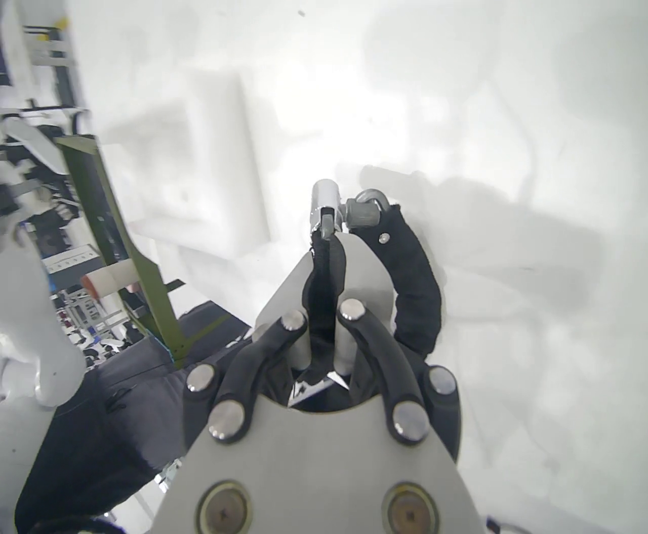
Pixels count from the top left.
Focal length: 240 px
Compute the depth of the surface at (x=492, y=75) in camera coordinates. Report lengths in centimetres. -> 11.7 cm
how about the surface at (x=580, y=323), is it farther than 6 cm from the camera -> Yes
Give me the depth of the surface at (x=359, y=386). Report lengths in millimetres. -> 79 mm
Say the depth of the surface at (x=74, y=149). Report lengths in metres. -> 0.615 m
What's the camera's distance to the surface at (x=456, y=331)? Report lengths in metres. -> 0.188 m
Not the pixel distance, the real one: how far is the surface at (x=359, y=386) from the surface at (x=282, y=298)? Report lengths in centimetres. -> 4.3 cm
